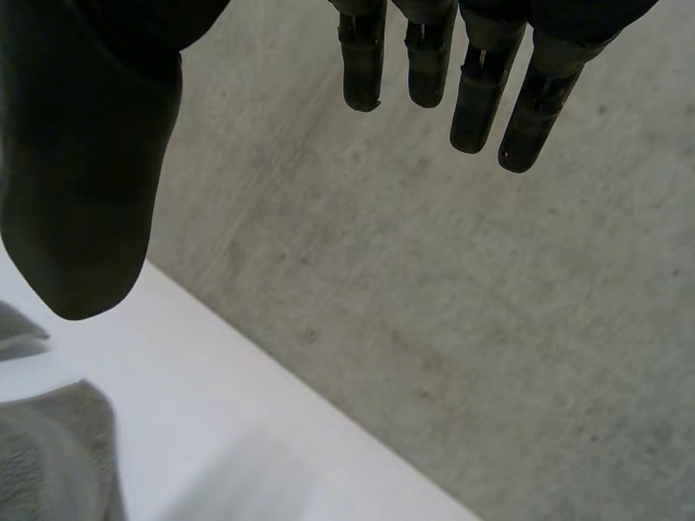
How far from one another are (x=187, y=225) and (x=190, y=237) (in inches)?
0.84

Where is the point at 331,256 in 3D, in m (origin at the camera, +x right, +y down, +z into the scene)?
(-0.019, 0.000, 0.688)

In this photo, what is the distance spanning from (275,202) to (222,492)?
16.65 inches

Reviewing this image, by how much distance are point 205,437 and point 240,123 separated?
48.1cm

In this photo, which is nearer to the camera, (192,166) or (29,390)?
(29,390)

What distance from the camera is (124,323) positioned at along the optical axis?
1.919 feet

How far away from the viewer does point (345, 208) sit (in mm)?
678

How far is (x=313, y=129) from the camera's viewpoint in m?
0.680

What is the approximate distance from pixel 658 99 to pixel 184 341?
0.739 metres

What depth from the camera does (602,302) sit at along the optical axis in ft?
1.975

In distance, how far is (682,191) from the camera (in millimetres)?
570

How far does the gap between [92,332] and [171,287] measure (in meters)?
0.193

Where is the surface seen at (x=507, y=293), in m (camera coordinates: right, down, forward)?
(0.242, 0.054, 0.631)

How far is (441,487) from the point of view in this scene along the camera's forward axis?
2.209 ft

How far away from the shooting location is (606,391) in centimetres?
60.9

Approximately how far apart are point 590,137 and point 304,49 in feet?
1.457

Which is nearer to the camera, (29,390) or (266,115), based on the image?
(29,390)

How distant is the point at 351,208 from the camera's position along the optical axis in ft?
2.218

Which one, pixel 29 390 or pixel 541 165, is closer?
pixel 29 390

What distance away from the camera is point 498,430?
64.8 centimetres

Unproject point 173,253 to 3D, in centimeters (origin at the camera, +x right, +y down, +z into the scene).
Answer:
(-29.9, -0.6, 75.0)
